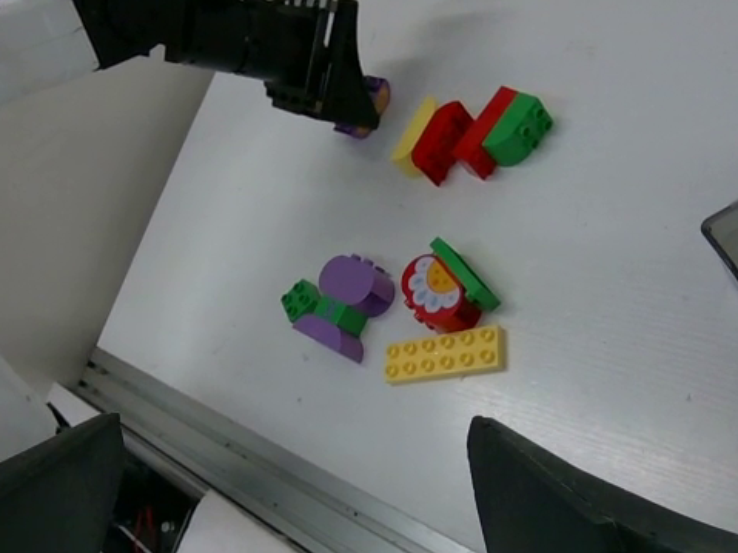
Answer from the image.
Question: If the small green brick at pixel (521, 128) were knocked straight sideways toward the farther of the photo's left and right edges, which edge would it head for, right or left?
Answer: left

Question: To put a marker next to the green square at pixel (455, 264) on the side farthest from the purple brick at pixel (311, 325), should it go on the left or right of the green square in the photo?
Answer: right

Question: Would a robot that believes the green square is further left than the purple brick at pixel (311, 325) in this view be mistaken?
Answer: yes

